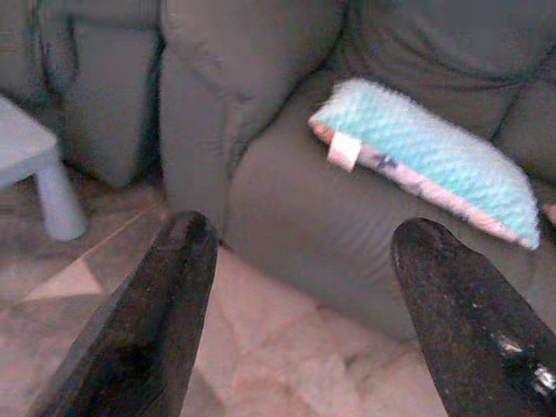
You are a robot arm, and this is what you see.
<question>How big is the blue pillow along its longest side (mm)?</question>
<answer>390</answer>
<question>What's the distance from my viewpoint to the blue pillow (mm)?</question>
<answer>553</answer>
